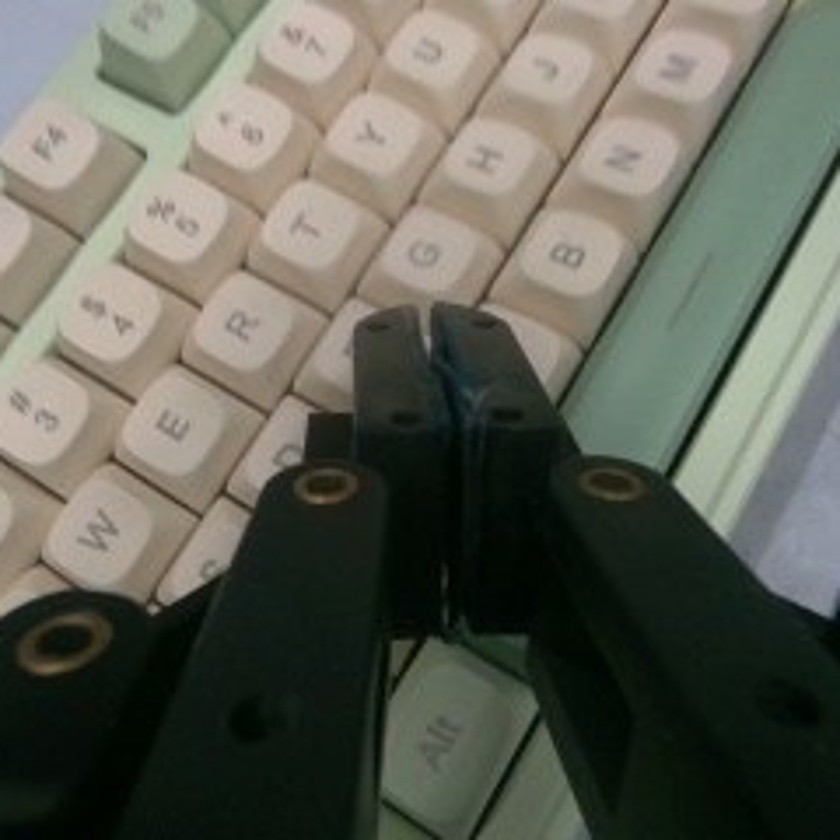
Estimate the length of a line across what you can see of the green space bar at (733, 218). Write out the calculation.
True span ≈ 1.7 cm
Opposite edges: (687, 193), (785, 247)
Span in pixels = √((785 - 687)² + (247 - 193)²) = 112 px
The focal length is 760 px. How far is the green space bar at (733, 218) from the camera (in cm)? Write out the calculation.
Depth = focal length · true span / span in pixels = 760 · 1.7 / 112 = 11.5 cm
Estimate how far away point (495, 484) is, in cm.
8.2
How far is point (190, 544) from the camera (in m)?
0.109
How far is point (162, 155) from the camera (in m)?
0.133
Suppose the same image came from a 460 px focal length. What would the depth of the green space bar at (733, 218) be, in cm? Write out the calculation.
Depth = focal length · true span / span in pixels = 460 · 1.7 / 112 = 7.0 cm
